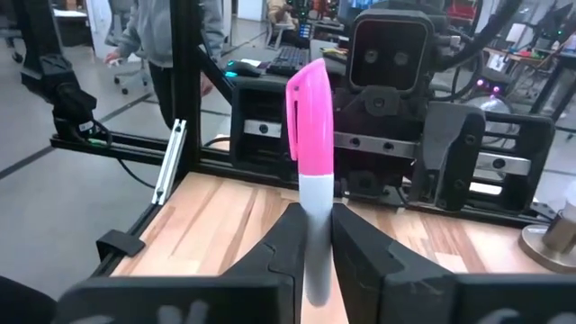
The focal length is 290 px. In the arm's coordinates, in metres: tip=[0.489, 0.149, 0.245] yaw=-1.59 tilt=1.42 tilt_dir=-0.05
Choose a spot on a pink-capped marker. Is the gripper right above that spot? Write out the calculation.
Pink-capped marker: at (309, 135)
Spot straight below the gripper: (317, 213)
Gap right in the picture ≈ -0.008 m
Gap up in the picture ≈ 0.006 m
Picture right, in the arm's axes = (cos(yaw), sin(yaw)) = (cos(-1.59), sin(-1.59)) = (-0.019, -1.000)
Picture up, in the arm's axes = (-sin(yaw), cos(yaw)) = (1.000, -0.019)
Move = gap right · picture right + gap up · picture up = -0.008 · (-0.019, -1.000) + 0.006 · (1.000, -0.019) = (0.006, 0.008) m
Target = tip + move = (0.489, 0.149) + (0.006, 0.008) = (0.495, 0.157) m
Length of the move = √(0.006² + 0.008²) = 0.010 m
Lined up (within 0.02 m)? 0.010 < 0.02, so yes
